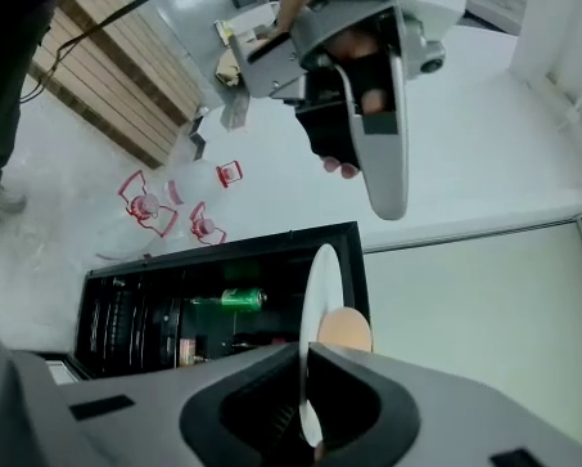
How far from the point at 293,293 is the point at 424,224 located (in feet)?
1.998

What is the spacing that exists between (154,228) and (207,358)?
0.474 m

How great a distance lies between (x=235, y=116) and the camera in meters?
1.485

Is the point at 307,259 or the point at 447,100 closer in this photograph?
the point at 307,259

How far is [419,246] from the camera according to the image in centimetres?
84.1

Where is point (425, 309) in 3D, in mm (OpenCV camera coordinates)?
(632, 356, 752)

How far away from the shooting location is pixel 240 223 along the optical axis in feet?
3.484

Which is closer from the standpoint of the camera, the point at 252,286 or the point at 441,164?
the point at 252,286

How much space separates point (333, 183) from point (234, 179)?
0.547m

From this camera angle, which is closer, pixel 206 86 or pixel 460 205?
pixel 460 205

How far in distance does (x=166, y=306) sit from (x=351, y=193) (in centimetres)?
97.5

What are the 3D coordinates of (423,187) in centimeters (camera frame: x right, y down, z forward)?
(59.1, -21.4, 75.1)

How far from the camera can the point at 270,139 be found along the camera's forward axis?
4.015 feet

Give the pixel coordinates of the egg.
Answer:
(346,332)

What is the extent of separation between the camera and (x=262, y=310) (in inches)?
22.59

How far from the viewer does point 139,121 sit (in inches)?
34.82

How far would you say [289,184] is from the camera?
1.033m

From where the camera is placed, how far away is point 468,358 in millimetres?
602

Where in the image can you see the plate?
[319, 291]
